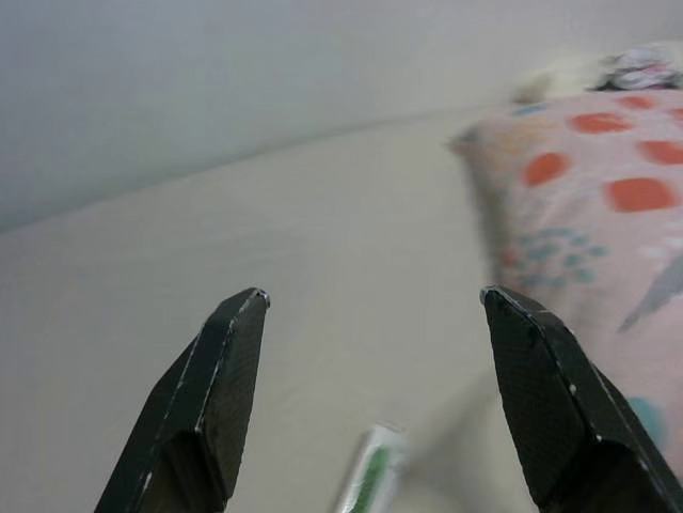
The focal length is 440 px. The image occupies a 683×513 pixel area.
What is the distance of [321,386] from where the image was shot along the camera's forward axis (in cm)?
48.4

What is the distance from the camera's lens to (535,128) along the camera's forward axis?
612 mm

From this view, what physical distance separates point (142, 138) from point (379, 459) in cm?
72.1

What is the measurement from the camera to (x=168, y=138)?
0.834 metres

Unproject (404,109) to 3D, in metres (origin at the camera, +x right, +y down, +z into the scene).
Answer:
(0.126, -0.314, 0.942)

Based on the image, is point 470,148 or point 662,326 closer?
point 662,326

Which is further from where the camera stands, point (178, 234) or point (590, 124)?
point (178, 234)

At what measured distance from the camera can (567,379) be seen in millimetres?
74

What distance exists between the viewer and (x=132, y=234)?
0.759 metres

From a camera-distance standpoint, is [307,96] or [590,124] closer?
[590,124]

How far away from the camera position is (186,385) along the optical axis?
7.3 centimetres

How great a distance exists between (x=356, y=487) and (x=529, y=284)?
0.264 m

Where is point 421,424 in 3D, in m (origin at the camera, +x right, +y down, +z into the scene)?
(0.075, 0.170, 0.436)

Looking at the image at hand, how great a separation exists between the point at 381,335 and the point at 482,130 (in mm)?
400

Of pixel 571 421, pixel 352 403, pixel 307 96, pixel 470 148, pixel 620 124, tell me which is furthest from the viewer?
pixel 307 96

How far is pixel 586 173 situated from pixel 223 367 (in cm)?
52.8

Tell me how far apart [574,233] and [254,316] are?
433mm

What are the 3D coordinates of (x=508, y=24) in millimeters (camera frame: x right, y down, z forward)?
(330, -471, 885)

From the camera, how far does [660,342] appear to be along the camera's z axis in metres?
0.356

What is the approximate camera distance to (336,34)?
2.663ft

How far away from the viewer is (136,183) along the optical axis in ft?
2.830

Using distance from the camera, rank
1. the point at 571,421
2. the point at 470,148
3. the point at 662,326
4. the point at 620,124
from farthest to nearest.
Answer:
the point at 470,148
the point at 620,124
the point at 662,326
the point at 571,421

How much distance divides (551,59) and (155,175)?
89.3cm
